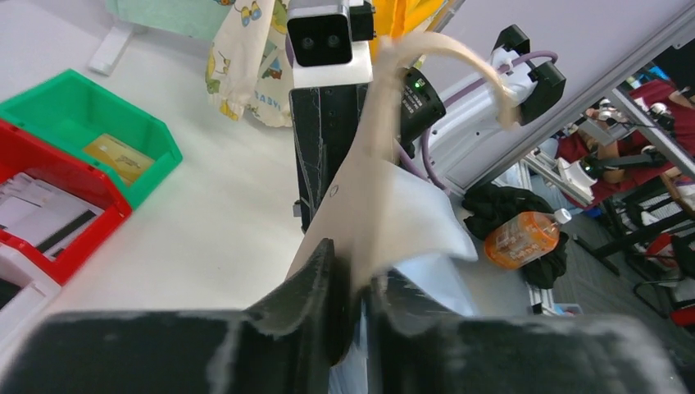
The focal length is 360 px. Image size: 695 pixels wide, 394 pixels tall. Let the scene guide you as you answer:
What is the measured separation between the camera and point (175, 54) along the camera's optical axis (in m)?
0.721

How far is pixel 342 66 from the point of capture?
255mm

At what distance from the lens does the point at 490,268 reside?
2.828ft

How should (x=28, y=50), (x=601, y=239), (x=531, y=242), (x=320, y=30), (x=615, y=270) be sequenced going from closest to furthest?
(x=320, y=30)
(x=28, y=50)
(x=531, y=242)
(x=615, y=270)
(x=601, y=239)

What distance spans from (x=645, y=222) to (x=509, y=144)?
4.085m

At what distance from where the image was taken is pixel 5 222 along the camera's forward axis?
40.6cm

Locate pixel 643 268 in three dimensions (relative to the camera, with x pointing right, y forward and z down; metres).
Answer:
(3.098, 3.740, 0.744)

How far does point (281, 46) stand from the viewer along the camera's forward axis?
53.0 cm

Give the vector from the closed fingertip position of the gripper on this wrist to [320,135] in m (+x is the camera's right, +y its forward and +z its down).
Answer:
(-0.020, 0.088, -0.060)

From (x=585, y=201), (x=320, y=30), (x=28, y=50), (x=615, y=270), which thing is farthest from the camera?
(x=615, y=270)

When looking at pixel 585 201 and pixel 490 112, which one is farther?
pixel 585 201

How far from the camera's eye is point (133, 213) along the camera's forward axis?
483 mm

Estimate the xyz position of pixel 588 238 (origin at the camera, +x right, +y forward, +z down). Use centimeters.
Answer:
(234.7, 350.0, 40.1)

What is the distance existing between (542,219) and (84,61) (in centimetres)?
95.9

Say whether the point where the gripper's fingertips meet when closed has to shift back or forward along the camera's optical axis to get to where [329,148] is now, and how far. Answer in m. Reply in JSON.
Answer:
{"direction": "forward", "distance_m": 0.092}

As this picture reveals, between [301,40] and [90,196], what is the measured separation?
1.268 feet

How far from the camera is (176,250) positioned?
50.2cm

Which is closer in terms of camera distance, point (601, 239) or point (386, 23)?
point (386, 23)

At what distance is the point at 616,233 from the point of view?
151.14 inches

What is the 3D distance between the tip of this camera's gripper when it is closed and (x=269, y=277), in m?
0.437

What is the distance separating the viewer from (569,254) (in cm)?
307.0

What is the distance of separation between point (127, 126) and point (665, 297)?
4.868 m

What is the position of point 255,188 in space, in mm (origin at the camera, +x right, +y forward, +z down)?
(-175, 635, -17)

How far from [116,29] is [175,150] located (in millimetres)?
322

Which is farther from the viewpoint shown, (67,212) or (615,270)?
(615,270)

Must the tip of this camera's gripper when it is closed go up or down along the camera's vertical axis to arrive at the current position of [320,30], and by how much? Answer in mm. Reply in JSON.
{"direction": "up", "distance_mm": 130}

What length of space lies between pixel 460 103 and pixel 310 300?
0.373 m
